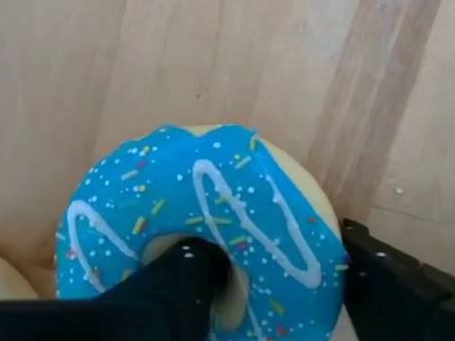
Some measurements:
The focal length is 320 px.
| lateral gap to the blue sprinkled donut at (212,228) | left by 0.7in |
